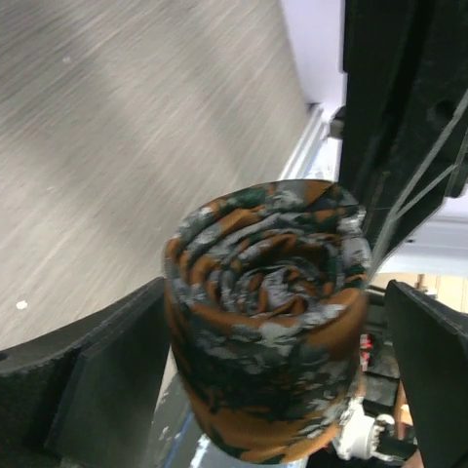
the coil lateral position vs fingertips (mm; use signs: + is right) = -2
